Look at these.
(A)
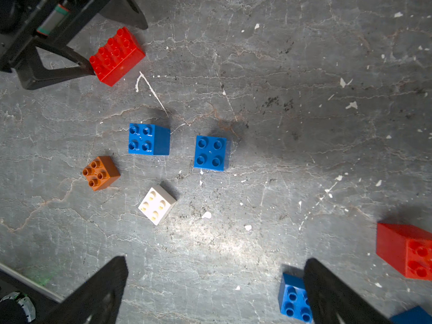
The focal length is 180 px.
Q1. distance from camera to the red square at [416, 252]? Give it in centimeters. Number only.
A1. 15

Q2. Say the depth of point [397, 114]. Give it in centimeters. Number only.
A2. 18

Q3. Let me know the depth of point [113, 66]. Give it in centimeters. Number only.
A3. 22

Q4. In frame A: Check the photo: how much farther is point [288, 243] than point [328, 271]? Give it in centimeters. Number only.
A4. 13

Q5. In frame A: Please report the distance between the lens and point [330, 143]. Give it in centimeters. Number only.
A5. 20

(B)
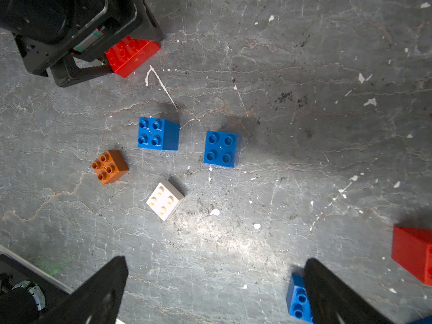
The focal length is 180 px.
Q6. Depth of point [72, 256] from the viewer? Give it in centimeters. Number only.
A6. 28

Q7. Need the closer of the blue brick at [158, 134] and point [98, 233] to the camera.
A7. blue brick at [158, 134]

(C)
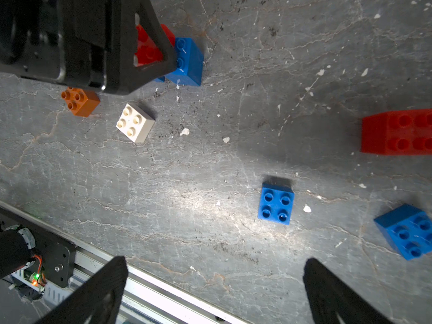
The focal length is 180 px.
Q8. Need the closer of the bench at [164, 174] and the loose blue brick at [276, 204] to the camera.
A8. loose blue brick

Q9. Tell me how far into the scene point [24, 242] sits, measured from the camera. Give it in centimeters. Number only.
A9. 28

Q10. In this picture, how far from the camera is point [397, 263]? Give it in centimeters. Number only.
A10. 18

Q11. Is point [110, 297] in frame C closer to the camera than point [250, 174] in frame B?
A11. Yes.

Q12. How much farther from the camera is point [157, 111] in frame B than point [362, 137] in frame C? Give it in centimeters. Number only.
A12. 6

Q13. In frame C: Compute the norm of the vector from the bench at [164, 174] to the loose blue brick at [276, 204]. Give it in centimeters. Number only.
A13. 14

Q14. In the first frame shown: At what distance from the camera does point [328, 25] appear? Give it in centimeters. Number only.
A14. 19

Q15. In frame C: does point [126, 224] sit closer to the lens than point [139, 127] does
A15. No.

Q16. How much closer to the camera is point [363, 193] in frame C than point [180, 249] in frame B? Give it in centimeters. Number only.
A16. 6

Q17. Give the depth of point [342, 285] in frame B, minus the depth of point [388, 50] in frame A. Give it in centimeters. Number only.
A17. -11

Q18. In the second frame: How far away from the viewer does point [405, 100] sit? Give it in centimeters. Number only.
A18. 17

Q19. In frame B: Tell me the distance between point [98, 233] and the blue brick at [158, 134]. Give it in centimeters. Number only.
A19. 18

